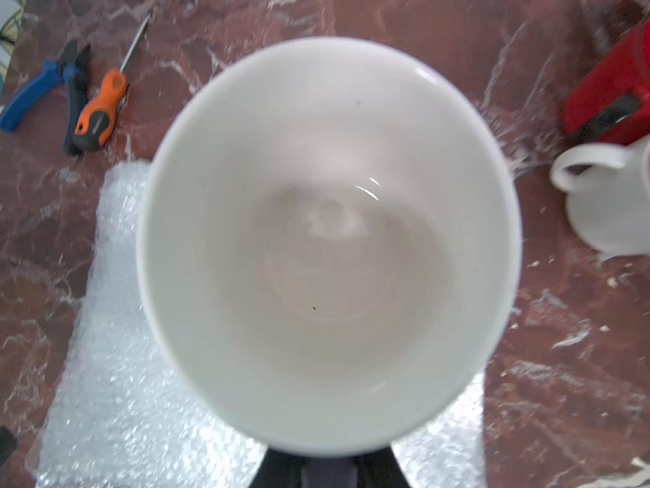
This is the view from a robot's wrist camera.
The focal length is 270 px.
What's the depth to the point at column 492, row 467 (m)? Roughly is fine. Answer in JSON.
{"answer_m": 0.24}
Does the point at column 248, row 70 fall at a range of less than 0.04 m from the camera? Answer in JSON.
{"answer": false}
